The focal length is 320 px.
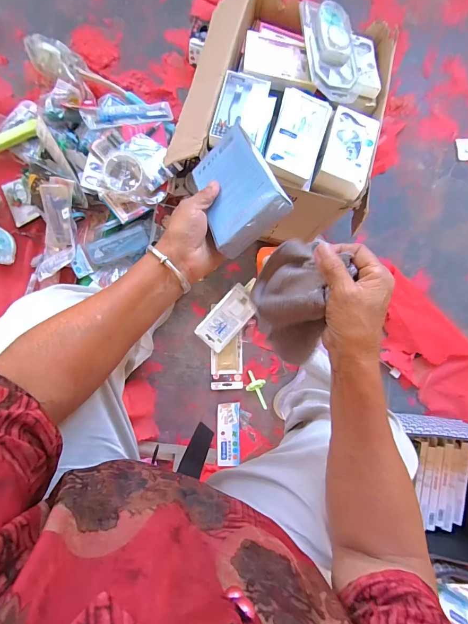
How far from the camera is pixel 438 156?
86.9 centimetres

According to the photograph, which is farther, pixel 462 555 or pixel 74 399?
pixel 462 555

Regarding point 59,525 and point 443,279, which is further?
point 443,279

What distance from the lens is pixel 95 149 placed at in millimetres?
697

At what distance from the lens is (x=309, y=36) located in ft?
1.775

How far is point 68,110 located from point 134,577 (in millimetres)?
899

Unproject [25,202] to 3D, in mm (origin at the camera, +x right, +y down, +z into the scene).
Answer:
(-490, -257, 743)

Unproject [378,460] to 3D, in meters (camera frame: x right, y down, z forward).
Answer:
(0.129, 0.133, 0.285)

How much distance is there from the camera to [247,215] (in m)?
0.315

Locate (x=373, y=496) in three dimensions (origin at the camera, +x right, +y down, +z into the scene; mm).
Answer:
(127, 168, 289)

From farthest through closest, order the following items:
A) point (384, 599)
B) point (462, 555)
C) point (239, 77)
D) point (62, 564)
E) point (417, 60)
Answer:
point (417, 60) > point (462, 555) > point (239, 77) > point (384, 599) > point (62, 564)

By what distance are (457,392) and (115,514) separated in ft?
3.000

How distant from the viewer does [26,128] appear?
74.0 cm

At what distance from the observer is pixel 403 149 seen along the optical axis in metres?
0.855

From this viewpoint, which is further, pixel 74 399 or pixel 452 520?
pixel 452 520

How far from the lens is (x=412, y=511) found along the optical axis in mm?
287

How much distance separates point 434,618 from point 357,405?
0.484ft

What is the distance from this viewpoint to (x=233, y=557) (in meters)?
0.227

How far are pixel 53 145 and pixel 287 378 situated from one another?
0.754m

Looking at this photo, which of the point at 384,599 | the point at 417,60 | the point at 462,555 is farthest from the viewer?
the point at 417,60

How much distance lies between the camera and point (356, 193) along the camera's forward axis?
1.777ft

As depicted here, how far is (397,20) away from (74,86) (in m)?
0.882

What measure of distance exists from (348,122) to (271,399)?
1.970ft
